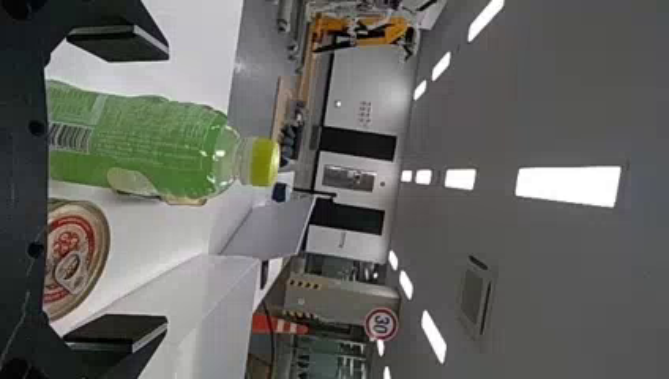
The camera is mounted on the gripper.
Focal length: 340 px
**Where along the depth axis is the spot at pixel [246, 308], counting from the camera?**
About 521 mm.

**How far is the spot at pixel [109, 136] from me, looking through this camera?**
About 188 mm.

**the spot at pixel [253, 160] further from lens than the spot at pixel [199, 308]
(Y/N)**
N.

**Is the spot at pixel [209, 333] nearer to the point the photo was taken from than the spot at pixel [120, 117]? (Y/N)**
N.

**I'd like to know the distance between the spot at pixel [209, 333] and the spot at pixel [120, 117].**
About 412 mm.

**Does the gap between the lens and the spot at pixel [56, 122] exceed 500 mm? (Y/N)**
N.

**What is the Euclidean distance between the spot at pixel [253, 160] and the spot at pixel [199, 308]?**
About 204 mm.

